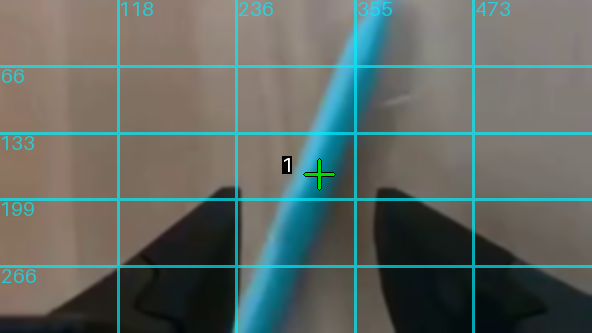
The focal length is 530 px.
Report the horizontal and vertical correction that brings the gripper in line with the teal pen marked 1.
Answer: 0.1 cm to the right and 0.4 cm up.
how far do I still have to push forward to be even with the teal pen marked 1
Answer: 1.1 cm.
